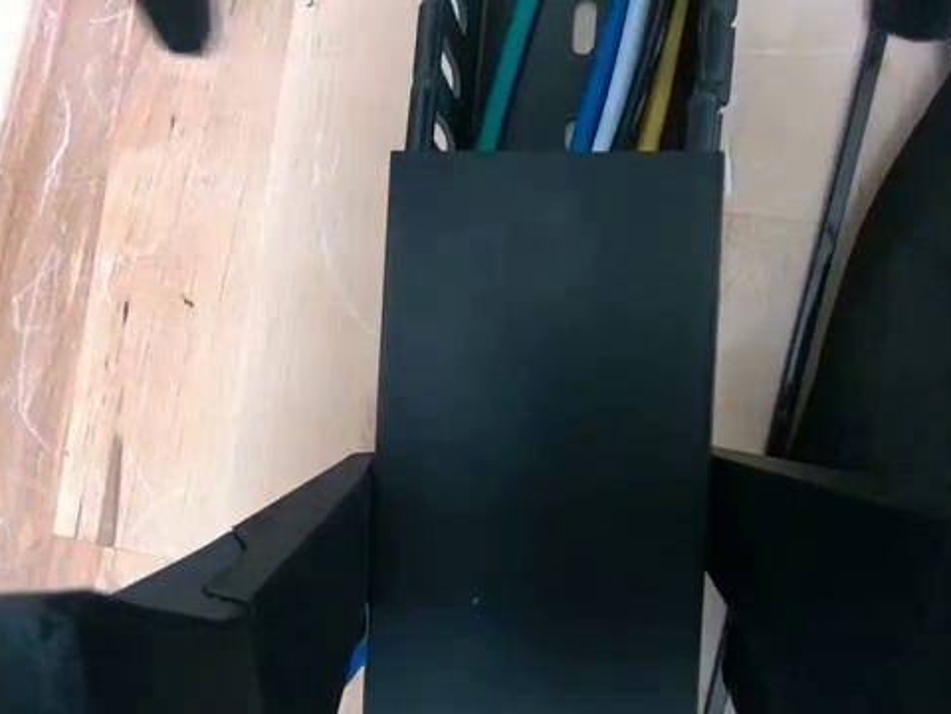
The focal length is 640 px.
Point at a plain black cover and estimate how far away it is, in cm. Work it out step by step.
Pixel: (555, 246)
Edges: (379, 425), (707, 442)
Size in the image = sqrt((707 - 379)^2 + (442 - 425)^2) = 328 px
True size: about 4.9 cm
Depth = focal length * true size / size in the image = 640 * 4.9 / 328 = 9.6 cm
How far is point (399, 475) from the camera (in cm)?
10.0
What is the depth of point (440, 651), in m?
0.10
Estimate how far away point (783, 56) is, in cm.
13.8
